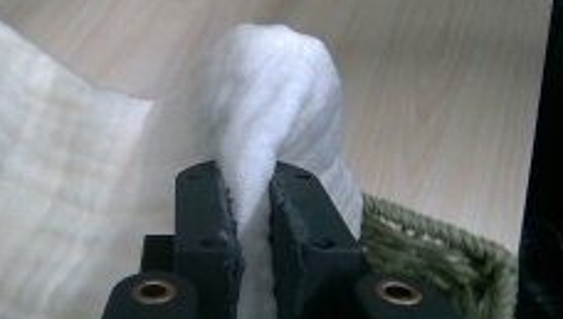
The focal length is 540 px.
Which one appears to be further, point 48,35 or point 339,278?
point 48,35

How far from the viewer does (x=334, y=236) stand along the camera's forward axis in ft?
0.272

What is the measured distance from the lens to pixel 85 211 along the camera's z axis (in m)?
0.127

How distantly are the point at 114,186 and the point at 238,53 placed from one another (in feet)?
0.147

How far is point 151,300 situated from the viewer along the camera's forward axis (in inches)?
2.65

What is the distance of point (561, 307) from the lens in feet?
1.176

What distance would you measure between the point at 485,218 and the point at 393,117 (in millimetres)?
81

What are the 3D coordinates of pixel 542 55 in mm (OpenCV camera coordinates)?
(178, -72, 406)

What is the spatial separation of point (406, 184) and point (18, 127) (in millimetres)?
249

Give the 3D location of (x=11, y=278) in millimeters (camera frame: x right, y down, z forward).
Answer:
(-64, 28, 119)

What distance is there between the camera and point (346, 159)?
13.17 inches

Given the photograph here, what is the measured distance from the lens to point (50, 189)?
130mm

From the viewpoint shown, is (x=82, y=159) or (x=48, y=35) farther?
(x=48, y=35)

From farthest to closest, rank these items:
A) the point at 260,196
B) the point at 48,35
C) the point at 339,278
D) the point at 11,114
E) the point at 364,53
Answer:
the point at 364,53, the point at 48,35, the point at 11,114, the point at 260,196, the point at 339,278

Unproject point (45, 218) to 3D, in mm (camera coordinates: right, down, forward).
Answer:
(-59, 15, 126)

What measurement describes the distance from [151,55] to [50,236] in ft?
0.782

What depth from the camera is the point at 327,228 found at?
8.5cm

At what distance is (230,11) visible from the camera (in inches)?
14.78

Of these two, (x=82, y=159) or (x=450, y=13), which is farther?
(x=450, y=13)

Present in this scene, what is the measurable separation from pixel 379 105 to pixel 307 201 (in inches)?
10.81

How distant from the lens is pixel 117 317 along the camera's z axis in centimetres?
6.3

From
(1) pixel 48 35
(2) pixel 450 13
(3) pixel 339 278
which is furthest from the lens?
(2) pixel 450 13
